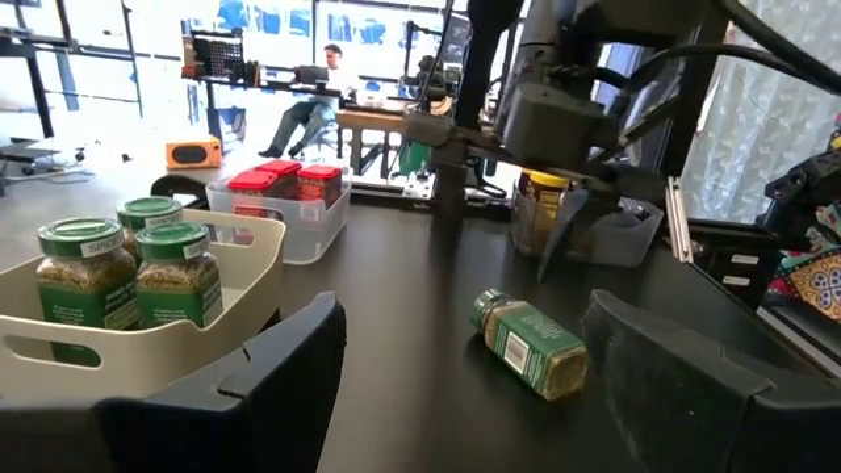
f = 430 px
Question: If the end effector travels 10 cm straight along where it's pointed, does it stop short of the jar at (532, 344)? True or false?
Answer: True.

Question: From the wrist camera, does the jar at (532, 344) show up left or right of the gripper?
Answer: Right.

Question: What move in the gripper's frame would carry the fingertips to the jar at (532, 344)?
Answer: Right: 7.5 cm, down: 13.7 cm, forward: 19.2 cm.

